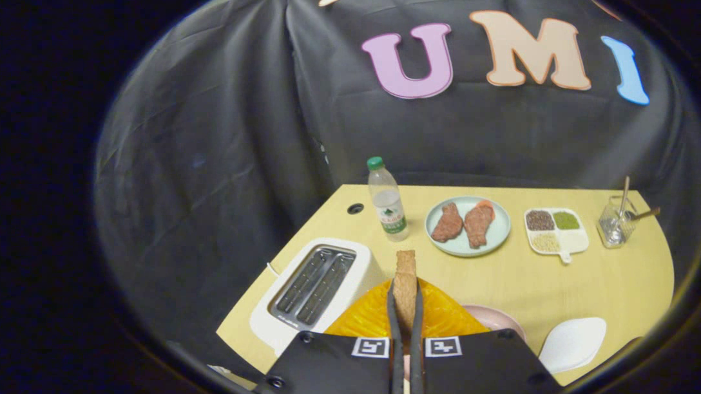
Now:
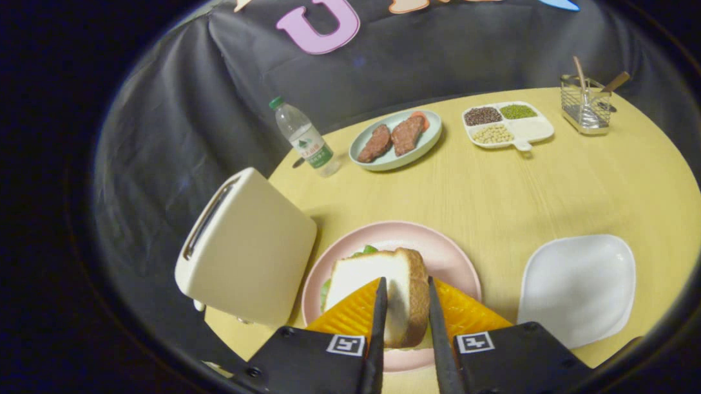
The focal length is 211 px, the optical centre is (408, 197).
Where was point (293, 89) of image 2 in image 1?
[361, 126]
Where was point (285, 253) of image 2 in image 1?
hidden
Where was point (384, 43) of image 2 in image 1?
[470, 113]
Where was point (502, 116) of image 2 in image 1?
[554, 224]
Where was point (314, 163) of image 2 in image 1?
[390, 229]
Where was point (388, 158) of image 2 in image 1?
[460, 243]
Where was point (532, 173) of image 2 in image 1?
[565, 279]
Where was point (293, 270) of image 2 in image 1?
hidden
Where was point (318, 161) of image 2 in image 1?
[395, 229]
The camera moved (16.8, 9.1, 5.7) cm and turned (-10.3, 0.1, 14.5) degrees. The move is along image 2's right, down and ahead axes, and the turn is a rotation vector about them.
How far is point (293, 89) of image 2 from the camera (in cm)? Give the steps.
In image 1: (361, 126)
Lens distortion: too large to triangulate
Depth ≈ 59.5 cm
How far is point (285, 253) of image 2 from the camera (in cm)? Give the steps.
In image 1: hidden, so can't triangulate
Depth ≈ 24.3 cm
